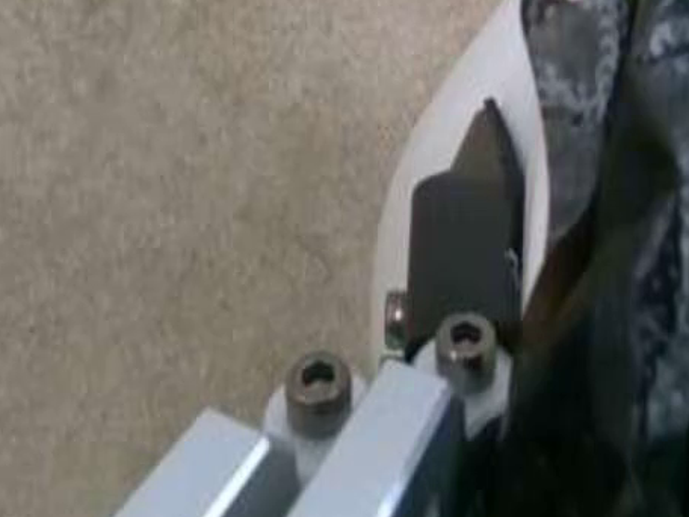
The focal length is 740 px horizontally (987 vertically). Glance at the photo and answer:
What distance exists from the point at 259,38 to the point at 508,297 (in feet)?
1.154

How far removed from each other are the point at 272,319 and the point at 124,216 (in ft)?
0.272

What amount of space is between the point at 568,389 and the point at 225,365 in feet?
1.017

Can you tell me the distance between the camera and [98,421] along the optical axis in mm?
359

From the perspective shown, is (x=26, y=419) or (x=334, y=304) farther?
(x=334, y=304)

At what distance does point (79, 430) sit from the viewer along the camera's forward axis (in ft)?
1.165

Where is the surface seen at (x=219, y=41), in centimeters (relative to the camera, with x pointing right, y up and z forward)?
(-6.9, 9.3, 42.4)

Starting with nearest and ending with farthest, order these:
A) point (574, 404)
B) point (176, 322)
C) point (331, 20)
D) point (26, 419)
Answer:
1. point (574, 404)
2. point (26, 419)
3. point (176, 322)
4. point (331, 20)

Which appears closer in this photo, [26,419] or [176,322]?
[26,419]

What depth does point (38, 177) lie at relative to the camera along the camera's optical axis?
37.3 cm

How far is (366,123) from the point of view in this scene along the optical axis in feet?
1.468

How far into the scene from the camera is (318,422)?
9.7 cm

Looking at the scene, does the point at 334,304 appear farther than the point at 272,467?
Yes

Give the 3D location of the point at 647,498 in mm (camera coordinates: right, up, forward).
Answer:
(36, -21, 84)

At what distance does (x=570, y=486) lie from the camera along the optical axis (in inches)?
3.48

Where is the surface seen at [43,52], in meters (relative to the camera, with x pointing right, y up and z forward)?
(-0.150, 0.079, 0.387)

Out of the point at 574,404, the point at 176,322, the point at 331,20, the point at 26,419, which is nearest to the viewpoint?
the point at 574,404

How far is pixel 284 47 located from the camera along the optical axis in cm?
43.9

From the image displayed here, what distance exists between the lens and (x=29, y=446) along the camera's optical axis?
0.347 m

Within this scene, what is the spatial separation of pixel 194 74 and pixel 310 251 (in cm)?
9.7

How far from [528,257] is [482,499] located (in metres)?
0.027

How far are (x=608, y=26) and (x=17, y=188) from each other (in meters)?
0.331

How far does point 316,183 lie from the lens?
426 millimetres
